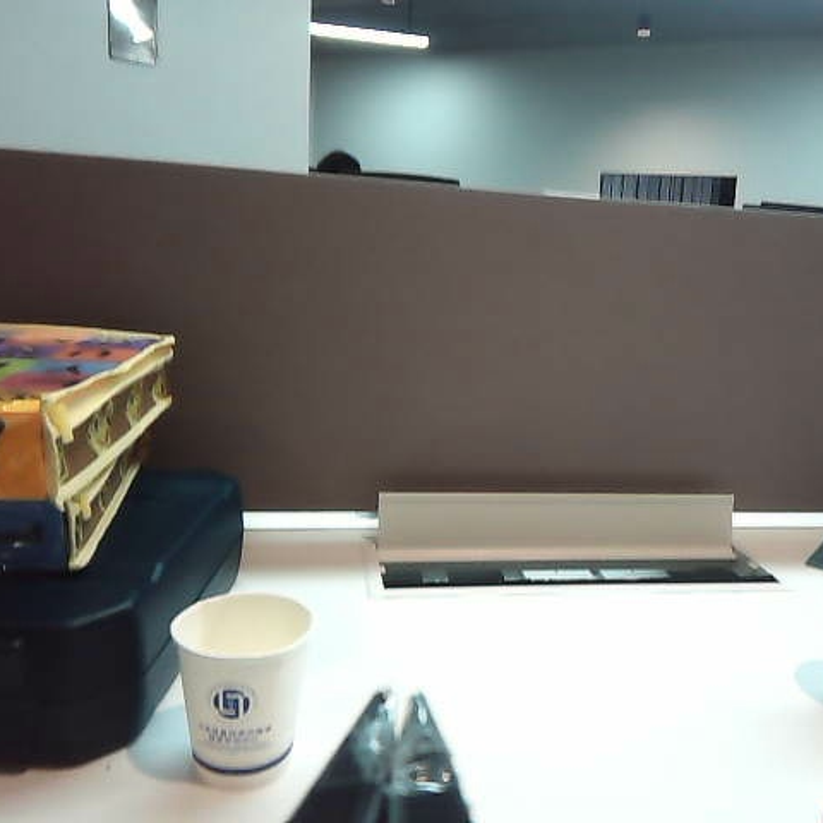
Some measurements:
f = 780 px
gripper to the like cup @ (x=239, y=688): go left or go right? left
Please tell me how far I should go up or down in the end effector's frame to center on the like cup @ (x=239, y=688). 0.235 m down
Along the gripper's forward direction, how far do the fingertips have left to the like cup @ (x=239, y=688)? approx. 0.214 m
